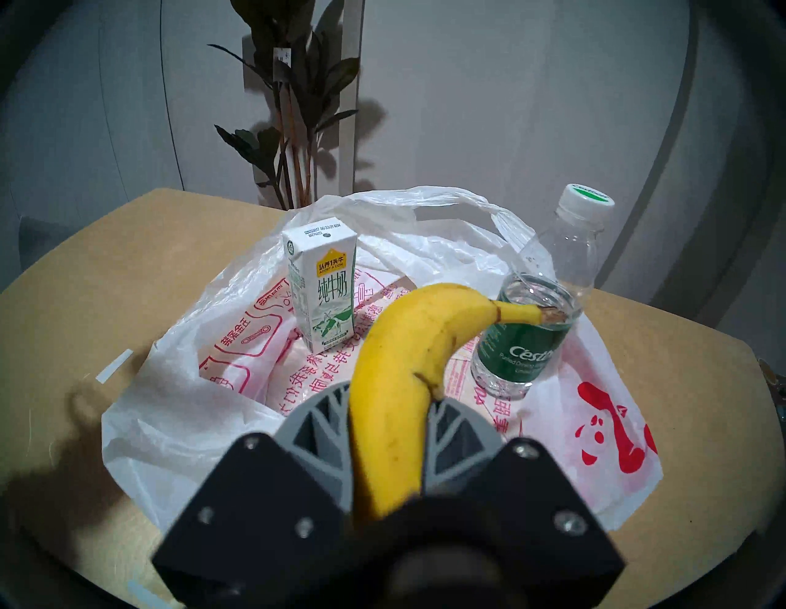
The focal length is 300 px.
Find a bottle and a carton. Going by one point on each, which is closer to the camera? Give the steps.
Bottle: at (542, 294), depth ≈ 19.5 cm
Carton: at (321, 289), depth ≈ 24.4 cm
Depths: 19.5 < 24.4
Closer to the camera: bottle
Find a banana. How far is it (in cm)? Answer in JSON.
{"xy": [404, 362], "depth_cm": 10.2}
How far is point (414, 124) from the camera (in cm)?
134.5
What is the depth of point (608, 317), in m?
0.38
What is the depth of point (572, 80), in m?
0.91
